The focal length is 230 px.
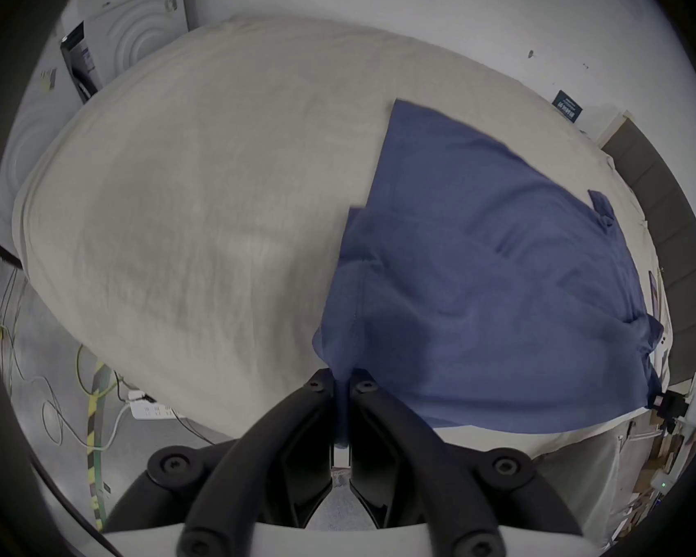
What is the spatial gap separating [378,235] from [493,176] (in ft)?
0.55

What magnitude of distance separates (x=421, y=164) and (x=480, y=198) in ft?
0.23

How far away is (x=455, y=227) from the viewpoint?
0.596 feet

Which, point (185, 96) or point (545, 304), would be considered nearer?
point (545, 304)

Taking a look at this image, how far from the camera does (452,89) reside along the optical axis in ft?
1.00

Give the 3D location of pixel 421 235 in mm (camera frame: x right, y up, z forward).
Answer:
(57, 33, 172)

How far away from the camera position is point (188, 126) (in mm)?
189

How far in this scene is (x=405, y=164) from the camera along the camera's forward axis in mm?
199

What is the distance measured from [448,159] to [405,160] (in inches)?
2.06

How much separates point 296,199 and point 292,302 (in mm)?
82

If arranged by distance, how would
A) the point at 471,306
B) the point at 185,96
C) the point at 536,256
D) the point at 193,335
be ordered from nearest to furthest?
the point at 193,335 < the point at 471,306 < the point at 536,256 < the point at 185,96

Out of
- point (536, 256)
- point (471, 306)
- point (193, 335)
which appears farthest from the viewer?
point (536, 256)

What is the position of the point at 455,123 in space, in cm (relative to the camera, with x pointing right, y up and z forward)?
(14.2, 20.0, 23.6)

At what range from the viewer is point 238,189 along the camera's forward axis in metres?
0.17

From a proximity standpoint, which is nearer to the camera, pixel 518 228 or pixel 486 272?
pixel 486 272

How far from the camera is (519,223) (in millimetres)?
197

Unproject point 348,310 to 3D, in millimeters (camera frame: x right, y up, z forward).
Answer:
(0, -19, 139)

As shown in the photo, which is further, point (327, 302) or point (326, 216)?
point (326, 216)

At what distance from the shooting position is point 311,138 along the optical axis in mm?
198

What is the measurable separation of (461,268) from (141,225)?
273 millimetres

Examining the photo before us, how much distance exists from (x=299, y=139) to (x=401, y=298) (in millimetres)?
175

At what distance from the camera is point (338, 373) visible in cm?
10.9

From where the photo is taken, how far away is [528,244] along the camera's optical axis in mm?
191
